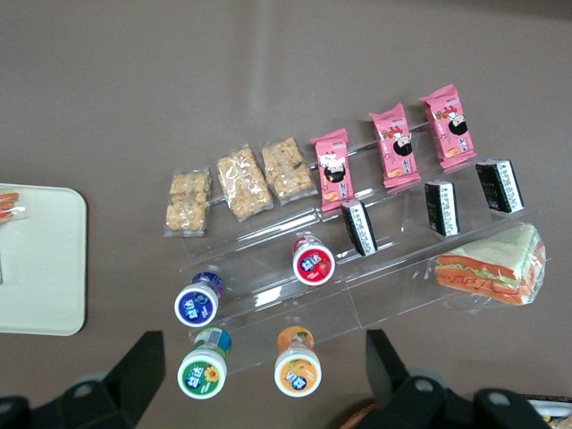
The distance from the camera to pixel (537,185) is 24.3 inches.
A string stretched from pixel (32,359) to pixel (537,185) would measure 38.3 inches.
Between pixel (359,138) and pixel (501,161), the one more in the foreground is pixel (501,161).
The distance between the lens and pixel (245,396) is 25.4 inches.
